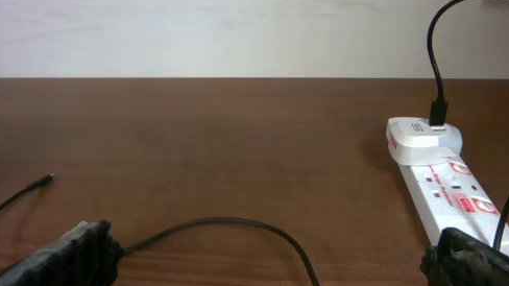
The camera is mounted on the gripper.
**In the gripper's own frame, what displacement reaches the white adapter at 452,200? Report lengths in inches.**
right 6.4 in; down 5.1 in; forward 7.1 in

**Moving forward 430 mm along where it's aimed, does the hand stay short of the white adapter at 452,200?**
no

